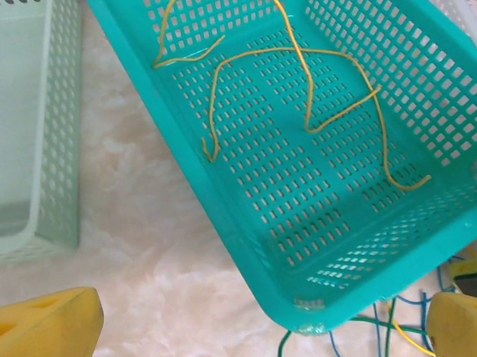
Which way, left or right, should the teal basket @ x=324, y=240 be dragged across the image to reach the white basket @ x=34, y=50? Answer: left
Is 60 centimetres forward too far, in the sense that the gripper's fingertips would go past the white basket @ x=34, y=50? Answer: yes
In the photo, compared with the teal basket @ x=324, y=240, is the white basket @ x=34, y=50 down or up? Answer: up
